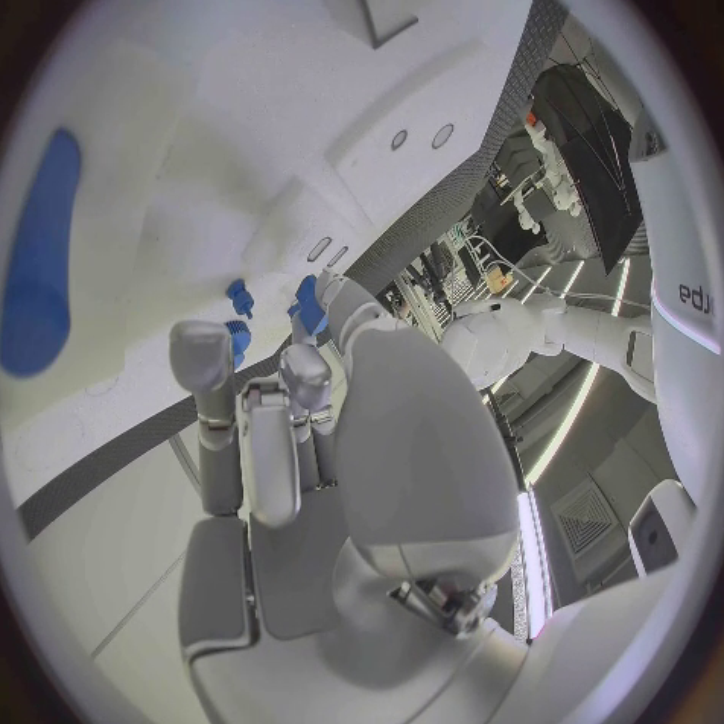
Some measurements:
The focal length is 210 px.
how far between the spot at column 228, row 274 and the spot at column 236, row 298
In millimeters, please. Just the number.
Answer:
19
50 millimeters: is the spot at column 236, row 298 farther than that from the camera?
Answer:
yes
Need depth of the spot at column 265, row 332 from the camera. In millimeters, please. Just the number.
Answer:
238
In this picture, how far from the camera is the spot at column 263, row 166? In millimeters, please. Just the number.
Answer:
68
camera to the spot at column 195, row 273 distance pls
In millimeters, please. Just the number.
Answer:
83
